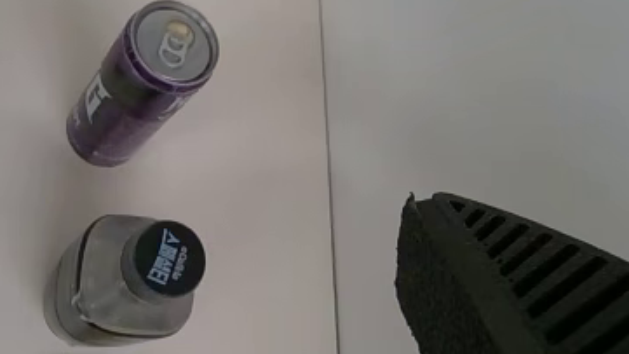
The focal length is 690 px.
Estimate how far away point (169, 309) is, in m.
0.359
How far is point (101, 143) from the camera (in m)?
0.476
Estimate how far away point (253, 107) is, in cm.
58.7
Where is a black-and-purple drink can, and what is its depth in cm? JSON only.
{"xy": [164, 54], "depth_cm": 38.9}
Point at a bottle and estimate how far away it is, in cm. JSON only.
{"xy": [121, 286], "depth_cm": 35.0}
